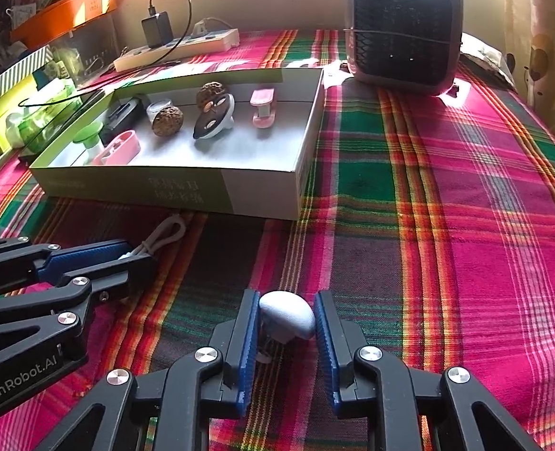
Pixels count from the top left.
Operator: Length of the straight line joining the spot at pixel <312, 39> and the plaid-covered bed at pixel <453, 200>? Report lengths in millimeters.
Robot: 404 mm
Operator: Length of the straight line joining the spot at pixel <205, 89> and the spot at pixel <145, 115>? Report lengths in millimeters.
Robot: 89 mm
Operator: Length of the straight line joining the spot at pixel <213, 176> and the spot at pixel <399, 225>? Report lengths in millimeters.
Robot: 105 mm
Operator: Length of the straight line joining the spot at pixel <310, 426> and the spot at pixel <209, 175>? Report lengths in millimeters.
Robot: 127 mm
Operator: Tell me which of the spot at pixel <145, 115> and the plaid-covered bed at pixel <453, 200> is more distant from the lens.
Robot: the spot at pixel <145, 115>
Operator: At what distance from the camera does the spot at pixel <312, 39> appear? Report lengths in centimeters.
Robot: 42.5 cm
